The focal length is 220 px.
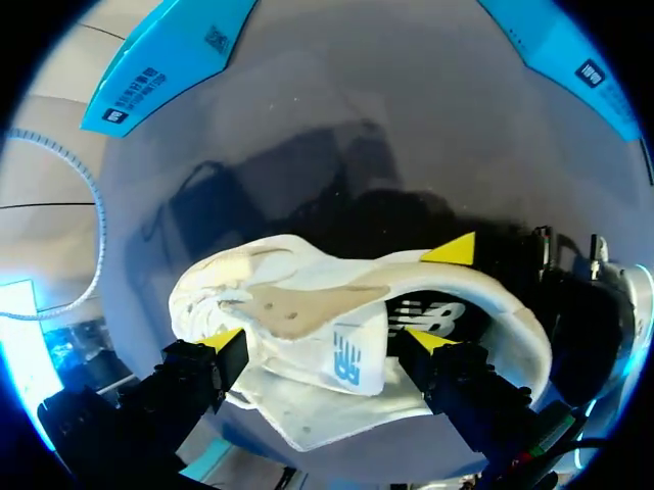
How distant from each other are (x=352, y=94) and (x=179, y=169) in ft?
0.753

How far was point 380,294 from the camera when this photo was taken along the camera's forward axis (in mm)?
83

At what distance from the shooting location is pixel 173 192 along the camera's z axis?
0.229m

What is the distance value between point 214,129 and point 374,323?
262 mm

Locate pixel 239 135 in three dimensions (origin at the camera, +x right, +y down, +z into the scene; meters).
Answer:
(-0.092, -0.123, 0.196)

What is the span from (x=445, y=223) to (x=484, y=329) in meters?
0.088

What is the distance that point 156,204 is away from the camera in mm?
242

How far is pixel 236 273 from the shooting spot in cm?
14.8

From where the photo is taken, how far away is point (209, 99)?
205mm

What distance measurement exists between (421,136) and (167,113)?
37.6 centimetres

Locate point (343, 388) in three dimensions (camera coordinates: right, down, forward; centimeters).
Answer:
(0.9, 6.9, 9.2)

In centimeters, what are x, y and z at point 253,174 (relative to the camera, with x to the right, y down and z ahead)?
(-7.0, -7.4, 19.4)

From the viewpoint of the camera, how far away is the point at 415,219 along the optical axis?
16.1cm

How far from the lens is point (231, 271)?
0.150m

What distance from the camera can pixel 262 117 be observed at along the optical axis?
0.187m

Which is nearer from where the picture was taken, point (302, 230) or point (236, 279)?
point (236, 279)

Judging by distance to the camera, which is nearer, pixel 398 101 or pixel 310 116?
pixel 398 101

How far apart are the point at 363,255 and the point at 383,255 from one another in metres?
0.017

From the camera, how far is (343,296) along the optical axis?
86 millimetres

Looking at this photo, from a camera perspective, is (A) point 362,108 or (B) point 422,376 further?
(A) point 362,108

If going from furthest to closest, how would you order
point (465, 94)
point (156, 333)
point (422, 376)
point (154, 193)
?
point (156, 333)
point (154, 193)
point (465, 94)
point (422, 376)

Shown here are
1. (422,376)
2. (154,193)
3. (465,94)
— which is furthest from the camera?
(154,193)

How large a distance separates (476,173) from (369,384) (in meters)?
0.176
